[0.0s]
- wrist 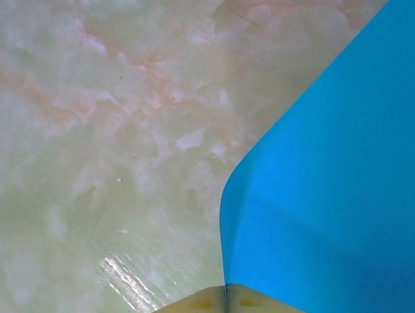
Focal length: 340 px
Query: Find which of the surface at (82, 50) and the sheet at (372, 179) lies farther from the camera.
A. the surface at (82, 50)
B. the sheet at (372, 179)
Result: A. the surface at (82, 50)
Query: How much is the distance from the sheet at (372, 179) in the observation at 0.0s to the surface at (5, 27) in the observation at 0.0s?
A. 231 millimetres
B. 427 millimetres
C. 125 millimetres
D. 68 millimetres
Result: A. 231 millimetres
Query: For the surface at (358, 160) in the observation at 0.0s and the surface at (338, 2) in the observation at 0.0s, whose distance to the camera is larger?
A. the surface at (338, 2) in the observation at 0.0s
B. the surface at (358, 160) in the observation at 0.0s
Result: A. the surface at (338, 2) in the observation at 0.0s
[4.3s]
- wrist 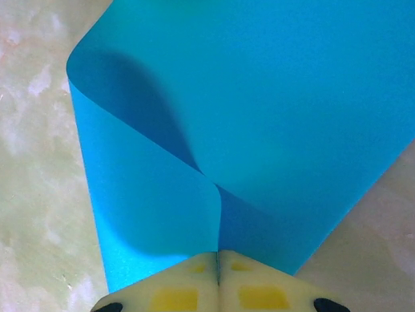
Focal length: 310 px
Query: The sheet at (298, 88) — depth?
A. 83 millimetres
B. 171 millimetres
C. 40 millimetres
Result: A. 83 millimetres
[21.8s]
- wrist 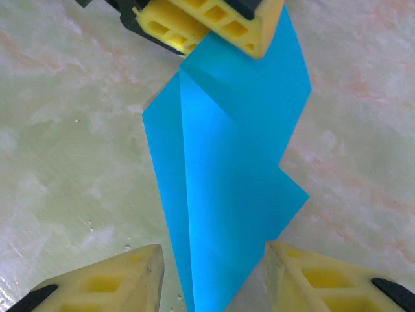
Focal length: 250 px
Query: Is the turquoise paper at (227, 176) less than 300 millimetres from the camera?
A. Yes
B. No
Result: A. Yes
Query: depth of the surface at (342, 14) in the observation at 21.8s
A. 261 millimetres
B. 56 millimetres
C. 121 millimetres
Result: A. 261 millimetres
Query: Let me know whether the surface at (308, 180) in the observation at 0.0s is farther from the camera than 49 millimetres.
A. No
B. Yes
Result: B. Yes
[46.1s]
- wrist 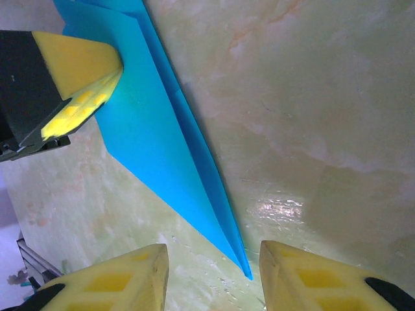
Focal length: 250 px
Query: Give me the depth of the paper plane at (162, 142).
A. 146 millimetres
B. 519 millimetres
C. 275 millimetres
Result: A. 146 millimetres
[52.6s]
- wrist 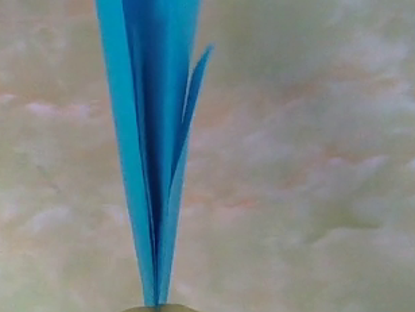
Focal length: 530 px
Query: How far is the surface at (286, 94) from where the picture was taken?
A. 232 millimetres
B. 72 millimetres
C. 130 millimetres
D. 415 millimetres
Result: A. 232 millimetres
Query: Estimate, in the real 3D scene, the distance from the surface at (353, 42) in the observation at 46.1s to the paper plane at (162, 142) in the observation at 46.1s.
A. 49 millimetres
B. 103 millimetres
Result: B. 103 millimetres
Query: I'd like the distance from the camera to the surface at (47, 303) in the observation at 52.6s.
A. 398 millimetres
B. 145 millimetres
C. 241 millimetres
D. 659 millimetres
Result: C. 241 millimetres
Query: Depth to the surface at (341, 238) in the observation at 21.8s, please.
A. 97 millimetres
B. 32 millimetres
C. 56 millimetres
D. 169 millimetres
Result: D. 169 millimetres
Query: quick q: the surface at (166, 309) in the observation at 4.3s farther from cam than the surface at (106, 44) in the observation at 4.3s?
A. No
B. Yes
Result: A. No
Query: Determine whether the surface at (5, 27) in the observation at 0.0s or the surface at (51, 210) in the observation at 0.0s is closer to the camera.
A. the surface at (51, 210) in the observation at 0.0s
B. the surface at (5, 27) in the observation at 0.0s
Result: A. the surface at (51, 210) in the observation at 0.0s
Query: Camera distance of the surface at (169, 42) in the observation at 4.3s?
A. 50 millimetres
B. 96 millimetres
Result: B. 96 millimetres
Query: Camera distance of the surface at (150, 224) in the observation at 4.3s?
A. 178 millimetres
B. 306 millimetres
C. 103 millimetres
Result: C. 103 millimetres
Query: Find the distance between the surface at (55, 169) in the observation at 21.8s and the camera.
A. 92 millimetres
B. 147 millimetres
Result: B. 147 millimetres
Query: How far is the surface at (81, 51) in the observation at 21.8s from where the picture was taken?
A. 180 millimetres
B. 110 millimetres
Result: A. 180 millimetres
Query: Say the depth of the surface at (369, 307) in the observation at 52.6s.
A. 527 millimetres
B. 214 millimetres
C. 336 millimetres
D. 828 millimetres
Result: B. 214 millimetres
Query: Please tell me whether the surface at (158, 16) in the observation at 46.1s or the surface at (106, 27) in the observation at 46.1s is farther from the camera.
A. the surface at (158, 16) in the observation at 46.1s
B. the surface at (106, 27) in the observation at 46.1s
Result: B. the surface at (106, 27) in the observation at 46.1s
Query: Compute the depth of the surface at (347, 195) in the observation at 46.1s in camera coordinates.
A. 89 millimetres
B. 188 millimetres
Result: A. 89 millimetres
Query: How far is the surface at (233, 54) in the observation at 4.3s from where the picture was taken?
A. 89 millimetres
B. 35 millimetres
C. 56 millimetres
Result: A. 89 millimetres
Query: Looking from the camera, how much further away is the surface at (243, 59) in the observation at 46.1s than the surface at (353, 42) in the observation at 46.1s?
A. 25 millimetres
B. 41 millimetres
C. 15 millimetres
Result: A. 25 millimetres
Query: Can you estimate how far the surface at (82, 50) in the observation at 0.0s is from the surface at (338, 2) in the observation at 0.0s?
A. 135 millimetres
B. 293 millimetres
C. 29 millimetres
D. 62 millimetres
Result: A. 135 millimetres
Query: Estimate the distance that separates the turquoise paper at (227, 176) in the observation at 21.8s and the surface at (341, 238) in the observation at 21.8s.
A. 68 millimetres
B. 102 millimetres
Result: B. 102 millimetres
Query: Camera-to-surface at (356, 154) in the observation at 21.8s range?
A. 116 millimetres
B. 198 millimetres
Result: B. 198 millimetres
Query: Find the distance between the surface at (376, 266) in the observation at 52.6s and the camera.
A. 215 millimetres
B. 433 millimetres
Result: A. 215 millimetres
